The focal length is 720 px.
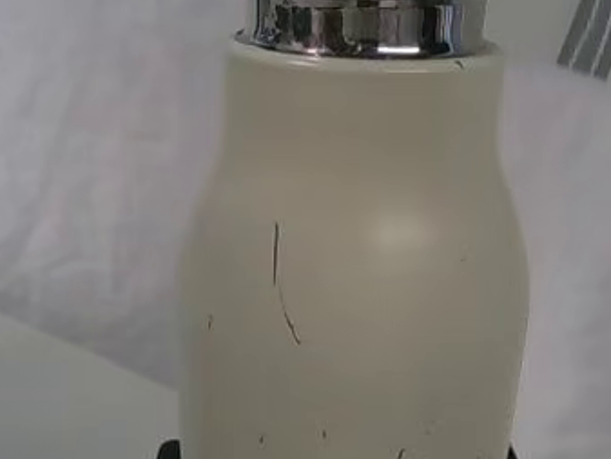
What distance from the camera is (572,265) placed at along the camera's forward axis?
1.686ft

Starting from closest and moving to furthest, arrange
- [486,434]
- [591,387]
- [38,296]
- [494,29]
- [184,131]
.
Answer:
[486,434]
[591,387]
[184,131]
[38,296]
[494,29]

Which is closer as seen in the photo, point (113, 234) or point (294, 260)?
point (294, 260)

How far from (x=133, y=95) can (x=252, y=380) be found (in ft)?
1.625

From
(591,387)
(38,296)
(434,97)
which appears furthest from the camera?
(38,296)

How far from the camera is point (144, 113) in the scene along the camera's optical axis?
57.7cm

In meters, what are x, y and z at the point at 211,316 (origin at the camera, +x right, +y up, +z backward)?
(-0.016, -0.014, -0.119)

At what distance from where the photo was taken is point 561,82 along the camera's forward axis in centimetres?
49.6

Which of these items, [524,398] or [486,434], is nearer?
[486,434]

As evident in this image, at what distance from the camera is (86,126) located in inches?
23.35

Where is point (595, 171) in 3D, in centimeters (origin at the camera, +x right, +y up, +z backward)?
(20.3, 4.1, -49.9)

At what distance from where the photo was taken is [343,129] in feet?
0.346

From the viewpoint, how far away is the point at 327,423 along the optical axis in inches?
4.53

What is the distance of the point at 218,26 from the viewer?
0.547 m

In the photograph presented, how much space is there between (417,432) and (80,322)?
56.1 centimetres

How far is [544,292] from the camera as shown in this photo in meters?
0.522

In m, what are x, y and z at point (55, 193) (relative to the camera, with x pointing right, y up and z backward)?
(-0.215, 0.031, -0.613)

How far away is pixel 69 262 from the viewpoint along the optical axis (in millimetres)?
623

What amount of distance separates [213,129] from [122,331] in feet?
0.646

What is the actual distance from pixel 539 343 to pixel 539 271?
56mm

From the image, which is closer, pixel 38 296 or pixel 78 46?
pixel 78 46

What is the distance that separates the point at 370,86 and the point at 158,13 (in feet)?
1.622

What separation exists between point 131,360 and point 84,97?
0.228 m
